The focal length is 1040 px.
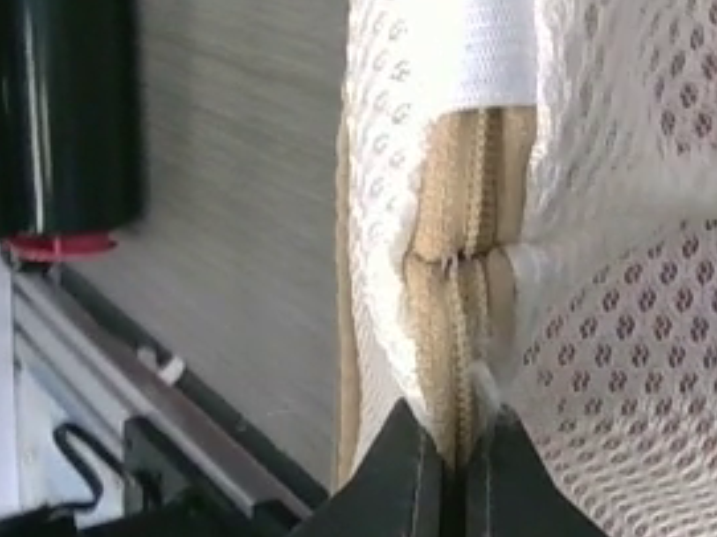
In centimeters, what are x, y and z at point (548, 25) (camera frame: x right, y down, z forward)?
(2.0, -2.5, 10.7)

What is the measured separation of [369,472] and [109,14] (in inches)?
17.56

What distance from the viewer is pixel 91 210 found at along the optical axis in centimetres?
52.7

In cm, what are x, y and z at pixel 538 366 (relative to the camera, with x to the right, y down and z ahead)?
(2.3, 1.3, 13.2)

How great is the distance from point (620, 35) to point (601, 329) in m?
0.04

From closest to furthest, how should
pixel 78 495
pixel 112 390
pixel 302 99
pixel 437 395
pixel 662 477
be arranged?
pixel 437 395
pixel 662 477
pixel 302 99
pixel 112 390
pixel 78 495

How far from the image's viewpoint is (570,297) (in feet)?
0.42

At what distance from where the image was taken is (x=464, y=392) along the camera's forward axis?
0.11m

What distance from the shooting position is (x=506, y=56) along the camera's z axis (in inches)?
4.24

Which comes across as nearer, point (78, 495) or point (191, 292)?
point (191, 292)

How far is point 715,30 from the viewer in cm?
12.9

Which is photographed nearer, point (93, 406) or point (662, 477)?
point (662, 477)

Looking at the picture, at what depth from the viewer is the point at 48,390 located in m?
0.72

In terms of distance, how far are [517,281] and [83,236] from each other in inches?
17.55

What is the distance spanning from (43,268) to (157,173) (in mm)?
211

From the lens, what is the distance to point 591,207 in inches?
4.71

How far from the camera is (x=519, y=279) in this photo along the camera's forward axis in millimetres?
113

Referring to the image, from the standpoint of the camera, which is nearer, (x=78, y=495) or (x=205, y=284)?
(x=205, y=284)

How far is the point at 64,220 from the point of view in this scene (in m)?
0.52

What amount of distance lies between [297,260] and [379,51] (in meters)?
0.32

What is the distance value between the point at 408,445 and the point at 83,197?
0.43m

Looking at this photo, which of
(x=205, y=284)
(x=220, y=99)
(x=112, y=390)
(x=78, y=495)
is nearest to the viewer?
(x=220, y=99)

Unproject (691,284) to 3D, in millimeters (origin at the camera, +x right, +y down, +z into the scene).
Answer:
(44, 2, 134)
